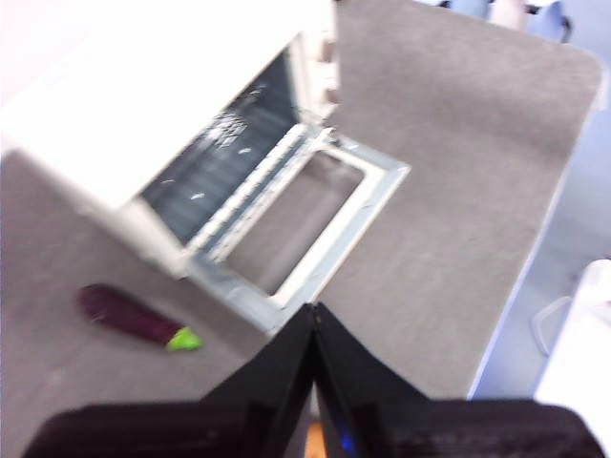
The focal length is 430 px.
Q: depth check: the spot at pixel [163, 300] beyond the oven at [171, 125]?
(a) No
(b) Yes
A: b
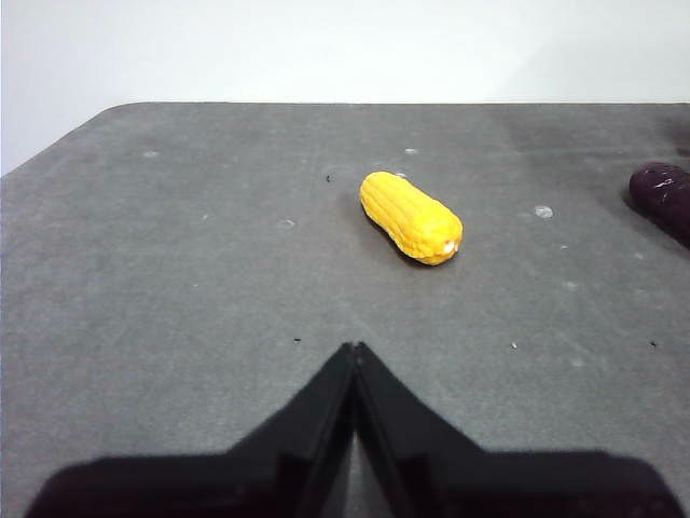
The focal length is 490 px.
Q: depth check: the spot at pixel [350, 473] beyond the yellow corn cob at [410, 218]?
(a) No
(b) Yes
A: a
